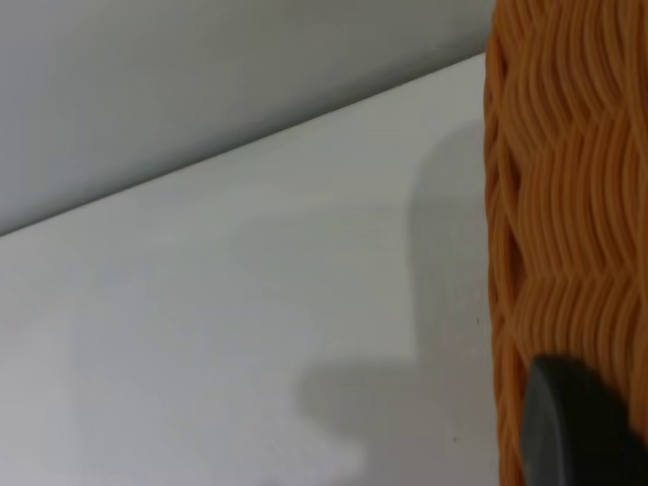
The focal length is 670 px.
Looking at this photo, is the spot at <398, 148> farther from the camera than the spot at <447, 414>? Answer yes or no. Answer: yes
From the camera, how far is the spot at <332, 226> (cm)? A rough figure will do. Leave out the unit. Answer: 36
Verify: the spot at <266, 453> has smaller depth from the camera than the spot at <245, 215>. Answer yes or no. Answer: yes
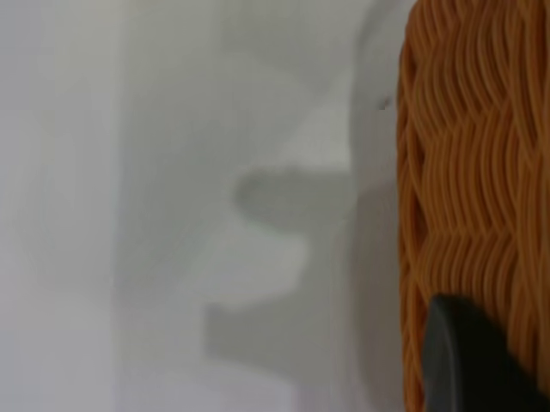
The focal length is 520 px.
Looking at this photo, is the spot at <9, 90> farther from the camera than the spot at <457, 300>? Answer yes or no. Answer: yes
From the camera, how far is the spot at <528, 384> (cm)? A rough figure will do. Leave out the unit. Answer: 9
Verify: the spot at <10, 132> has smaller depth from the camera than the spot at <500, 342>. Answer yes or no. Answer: no
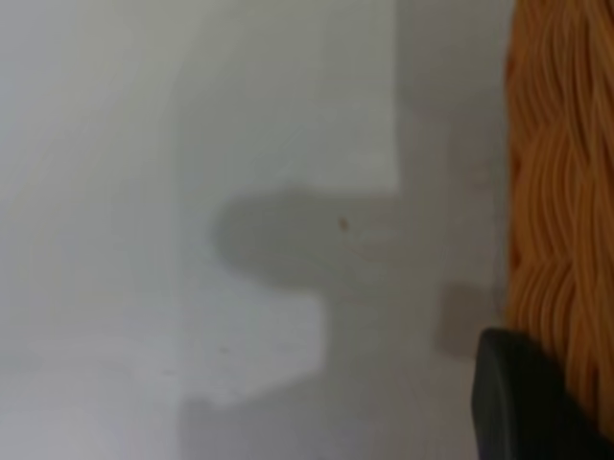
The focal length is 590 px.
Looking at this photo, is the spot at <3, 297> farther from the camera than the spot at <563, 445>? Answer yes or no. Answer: yes
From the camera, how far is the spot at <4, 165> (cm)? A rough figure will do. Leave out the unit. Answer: 22
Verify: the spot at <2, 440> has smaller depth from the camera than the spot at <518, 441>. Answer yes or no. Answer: no
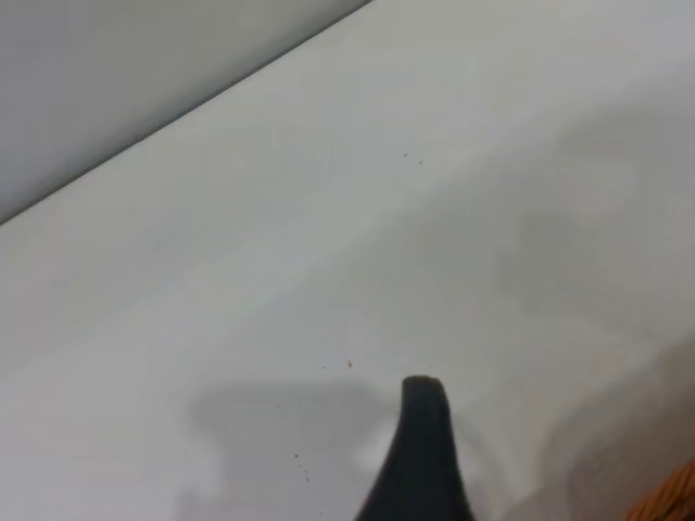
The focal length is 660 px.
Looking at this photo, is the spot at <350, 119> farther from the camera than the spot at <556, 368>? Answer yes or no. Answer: yes
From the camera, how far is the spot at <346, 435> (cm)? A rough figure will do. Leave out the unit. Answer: 37
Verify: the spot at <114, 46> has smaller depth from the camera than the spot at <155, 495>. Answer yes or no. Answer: no
